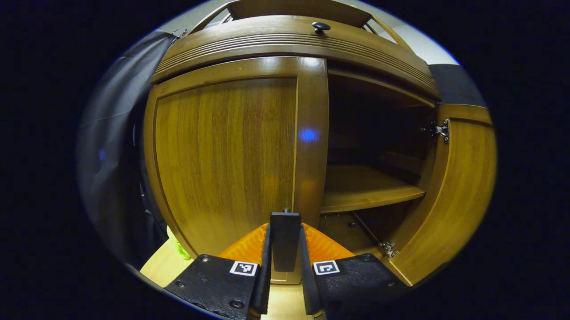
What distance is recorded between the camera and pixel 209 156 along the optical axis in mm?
148

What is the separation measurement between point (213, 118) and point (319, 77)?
12.3 cm

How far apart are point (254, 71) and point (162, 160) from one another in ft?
0.603

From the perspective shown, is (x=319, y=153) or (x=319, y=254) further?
(x=319, y=153)

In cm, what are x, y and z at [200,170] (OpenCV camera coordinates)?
(-10.3, 1.3, 15.3)

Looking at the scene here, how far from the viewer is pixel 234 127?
0.140m

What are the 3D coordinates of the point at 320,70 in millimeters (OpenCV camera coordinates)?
(37, -105, 115)

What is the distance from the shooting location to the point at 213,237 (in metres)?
0.182

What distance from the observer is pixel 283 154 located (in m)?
0.146

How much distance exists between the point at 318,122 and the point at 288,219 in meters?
0.107

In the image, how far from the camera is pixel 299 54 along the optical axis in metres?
0.115

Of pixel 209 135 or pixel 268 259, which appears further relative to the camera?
pixel 209 135

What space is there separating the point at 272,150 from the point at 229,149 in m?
0.048

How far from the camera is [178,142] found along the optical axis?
0.144 meters

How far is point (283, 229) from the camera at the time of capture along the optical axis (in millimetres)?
118

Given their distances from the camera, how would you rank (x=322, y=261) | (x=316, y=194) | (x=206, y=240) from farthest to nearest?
(x=206, y=240), (x=316, y=194), (x=322, y=261)

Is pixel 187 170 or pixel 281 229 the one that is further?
pixel 187 170

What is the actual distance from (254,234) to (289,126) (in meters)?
0.120

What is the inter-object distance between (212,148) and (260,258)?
5.22 inches

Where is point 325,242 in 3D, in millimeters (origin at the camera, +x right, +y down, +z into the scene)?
(33, 74, 93)

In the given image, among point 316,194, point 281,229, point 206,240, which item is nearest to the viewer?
point 281,229

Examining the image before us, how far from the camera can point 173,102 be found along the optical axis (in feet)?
0.428

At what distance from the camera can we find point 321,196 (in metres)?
0.149
